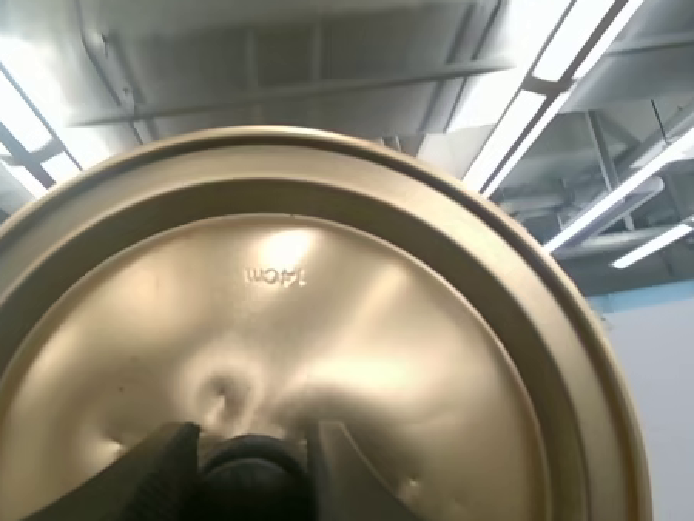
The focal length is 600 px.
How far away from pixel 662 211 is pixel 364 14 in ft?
13.137

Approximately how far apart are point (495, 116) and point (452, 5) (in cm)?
89.5

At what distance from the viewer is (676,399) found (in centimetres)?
55.8

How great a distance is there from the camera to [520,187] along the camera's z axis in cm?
483.3

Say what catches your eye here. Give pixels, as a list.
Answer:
- gold lid (262, 302)

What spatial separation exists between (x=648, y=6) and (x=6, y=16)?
84.39 inches

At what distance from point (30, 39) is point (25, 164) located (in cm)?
49.4

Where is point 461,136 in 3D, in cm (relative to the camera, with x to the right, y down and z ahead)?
(64.6, -69.8, 348.5)

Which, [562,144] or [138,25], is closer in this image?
[138,25]

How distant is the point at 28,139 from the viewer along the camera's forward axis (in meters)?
2.053

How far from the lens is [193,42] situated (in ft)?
6.496

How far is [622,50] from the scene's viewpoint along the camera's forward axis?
2409 mm

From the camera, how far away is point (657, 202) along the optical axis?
16.592 ft

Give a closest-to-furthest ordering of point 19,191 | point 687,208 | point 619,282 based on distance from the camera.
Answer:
1. point 19,191
2. point 687,208
3. point 619,282

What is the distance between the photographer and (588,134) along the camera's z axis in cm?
419.6

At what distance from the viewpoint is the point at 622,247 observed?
5.353 meters

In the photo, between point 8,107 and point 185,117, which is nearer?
point 8,107

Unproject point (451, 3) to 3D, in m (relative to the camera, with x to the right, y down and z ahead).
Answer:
(0.335, -0.831, 2.014)
